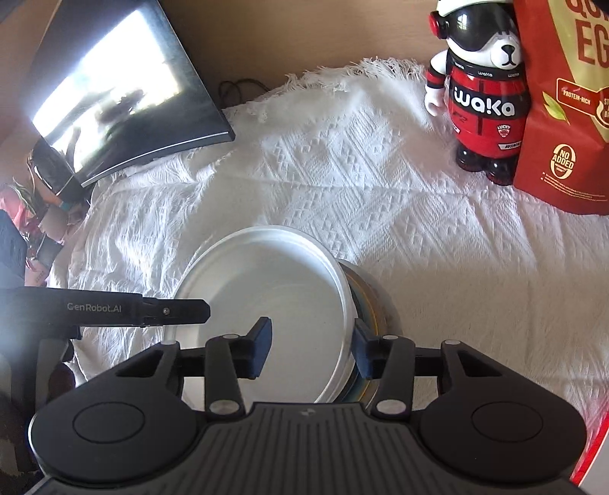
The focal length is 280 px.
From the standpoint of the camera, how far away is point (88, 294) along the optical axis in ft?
0.420

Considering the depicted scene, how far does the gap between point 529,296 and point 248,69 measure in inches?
20.79

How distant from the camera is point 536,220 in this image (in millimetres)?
245

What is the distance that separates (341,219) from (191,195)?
242mm

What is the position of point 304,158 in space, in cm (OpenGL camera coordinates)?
(-0.5, 13.7, -38.1)

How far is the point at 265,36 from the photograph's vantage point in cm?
34.1

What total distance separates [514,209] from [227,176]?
1.279ft

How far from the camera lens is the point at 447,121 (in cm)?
32.1

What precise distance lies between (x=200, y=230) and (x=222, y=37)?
1.092ft

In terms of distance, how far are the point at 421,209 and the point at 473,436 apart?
0.301m

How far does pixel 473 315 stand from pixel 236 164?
0.373 metres

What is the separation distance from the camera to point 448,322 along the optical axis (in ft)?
0.795

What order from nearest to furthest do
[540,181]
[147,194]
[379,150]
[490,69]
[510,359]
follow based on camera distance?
[490,69]
[510,359]
[540,181]
[379,150]
[147,194]

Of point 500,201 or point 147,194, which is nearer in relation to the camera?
point 500,201

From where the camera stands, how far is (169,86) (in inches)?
12.85

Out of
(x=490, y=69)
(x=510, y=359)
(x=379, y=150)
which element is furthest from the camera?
(x=379, y=150)

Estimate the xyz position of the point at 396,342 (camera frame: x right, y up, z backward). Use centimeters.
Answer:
(3.0, -2.9, -9.1)

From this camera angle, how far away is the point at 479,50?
0.158 metres

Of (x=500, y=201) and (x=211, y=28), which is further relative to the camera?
(x=211, y=28)

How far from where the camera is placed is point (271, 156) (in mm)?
401

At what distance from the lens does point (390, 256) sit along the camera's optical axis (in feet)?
0.978

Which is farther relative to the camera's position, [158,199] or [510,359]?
[158,199]

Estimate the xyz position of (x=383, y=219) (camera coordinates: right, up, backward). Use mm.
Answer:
(87, 44, -320)
